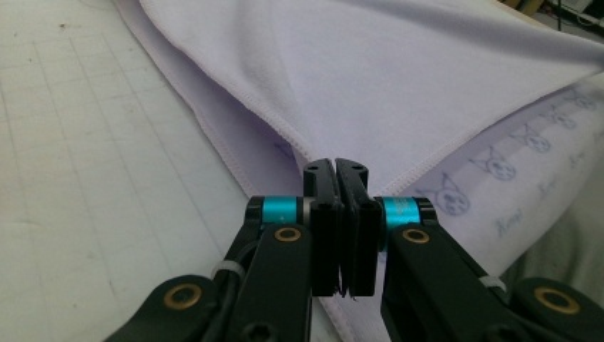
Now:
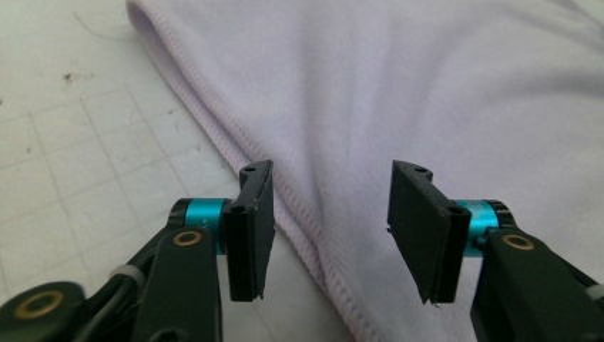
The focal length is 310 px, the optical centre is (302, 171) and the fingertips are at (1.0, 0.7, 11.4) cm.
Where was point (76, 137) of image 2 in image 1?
[63, 56]
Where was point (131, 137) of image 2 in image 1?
[100, 59]
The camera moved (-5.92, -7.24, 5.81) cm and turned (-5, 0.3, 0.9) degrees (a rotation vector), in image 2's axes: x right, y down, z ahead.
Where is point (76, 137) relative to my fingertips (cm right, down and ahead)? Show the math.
In image 1: (63, 56)
Lens distortion: small
Without the rotation = (63, 56) rotated by (5, -0.3, -0.9) degrees = (49, 28)
Shift in y = 28 - 137 = -109 px
Pixels from centre = 28 - 171 = -143 px
Depth = (focal length × move down - pixels from centre × move ahead) / shift = (310 × (-7.24) - (-143) × 5.81) / (-109) = (-2244.4 - (-830.83)) / (-109) = -1413.57 / (-109) = 13.0 cm
Right of the camera = (x - centre x) × depth / focal length = (76 - 302) × 13.0 / 310 = -9.5 cm
Down from the camera = (y - centre y) × depth / focal length = (137 - 171) × 13.0 / 310 = -1.4 cm
From the fingertips = (right, down, depth) - fingertips = (-9.5, -1.4, 13.0) - (1.0, 0.7, 11.4) = (-10.5, -2.1, 1.6) cm
If I closed now, would that point be between the fingertips? no
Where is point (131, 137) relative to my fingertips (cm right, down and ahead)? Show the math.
In image 1: (100, 59)
Lens distortion: small
Without the rotation = (100, 59) rotated by (5, -0.3, -0.9) degrees = (88, 30)
Shift in y = 30 - 137 = -107 px
Pixels from centre = 30 - 171 = -141 px
Depth = (focal length × move down - pixels from centre × move ahead) / shift = (310 × (-7.24) - (-141) × 5.81) / (-107) = (-2244.4 - (-819.21)) / (-107) = -1425.19 / (-107) = 13.3 cm
Right of the camera = (x - centre x) × depth / focal length = (131 - 302) × 13.3 / 310 = -7.3 cm
Down from the camera = (y - centre y) × depth / focal length = (137 - 171) × 13.3 / 310 = -1.5 cm
From the fingertips = (right, down, depth) - fingertips = (-7.3, -1.5, 13.3) - (1.0, 0.7, 11.4) = (-8.3, -2.2, 1.9) cm
If I closed now, would that point be between the fingertips? no
